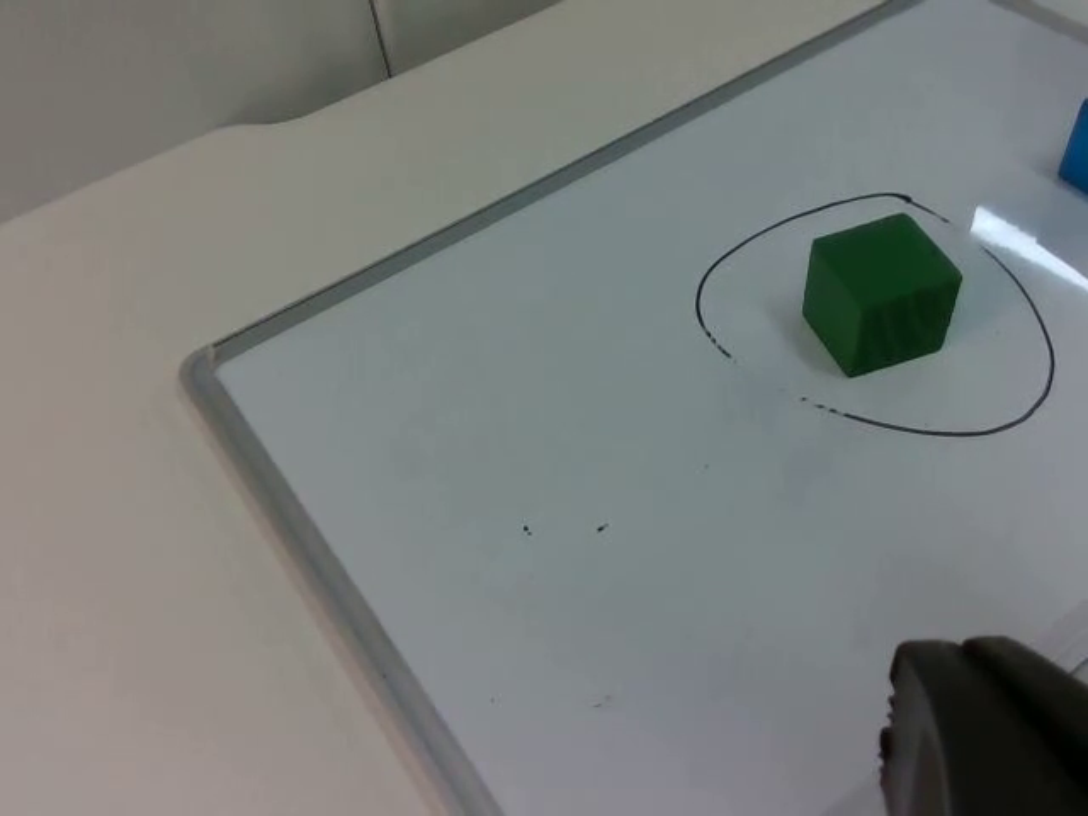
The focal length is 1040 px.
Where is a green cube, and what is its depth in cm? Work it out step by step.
Pixel: (883, 298)
Endpoints: (805, 318), (957, 268)
Size in the image = sqrt((957 - 805)^2 + (318 - 268)^2) = 160 px
Real size ≈ 7.4 cm
Distance from the camera = focal length * real size / size in the image = 1040 * 7.4 / 160 = 48.1 cm
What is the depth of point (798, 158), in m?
0.62
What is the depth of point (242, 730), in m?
0.41
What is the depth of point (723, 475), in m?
0.47
